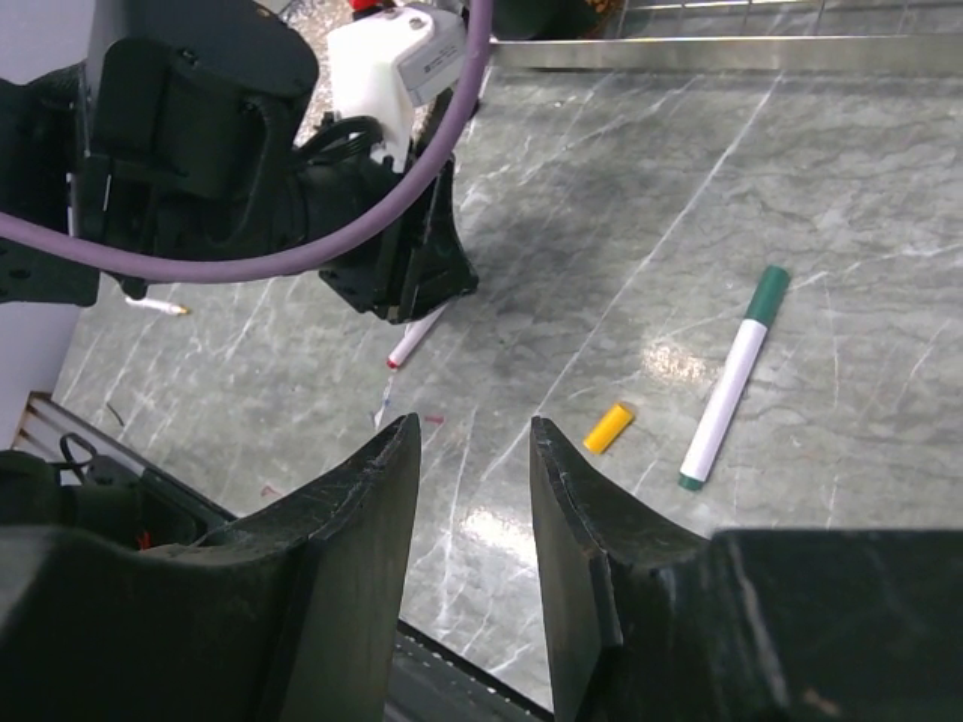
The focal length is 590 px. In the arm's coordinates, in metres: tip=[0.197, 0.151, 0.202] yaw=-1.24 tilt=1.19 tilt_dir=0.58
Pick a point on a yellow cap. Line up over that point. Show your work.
Yellow cap: pixel (620, 414)
Spot straight below the gripper: (678, 468)
Gap right in the picture ≈ -0.030 m
Gap up in the picture ≈ 0.030 m
Picture right, in the arm's axes = (cos(yaw), sin(yaw)) = (cos(-1.24), sin(-1.24)) = (0.325, -0.946)
Picture up, in the arm's axes = (-sin(yaw), cos(yaw)) = (0.946, 0.325)
Move = gap right × picture right + gap up × picture up = -0.030 × (0.325, -0.946) + 0.030 × (0.946, 0.325) = (0.019, 0.038) m
New position = tip + move = (0.197, 0.151) + (0.019, 0.038) = (0.216, 0.189) m
Distance to move = √(0.019² + 0.038²) = 0.042 m
Lined up to begin with (within 0.02 m)? 0.042 ≥ 0.02, so no
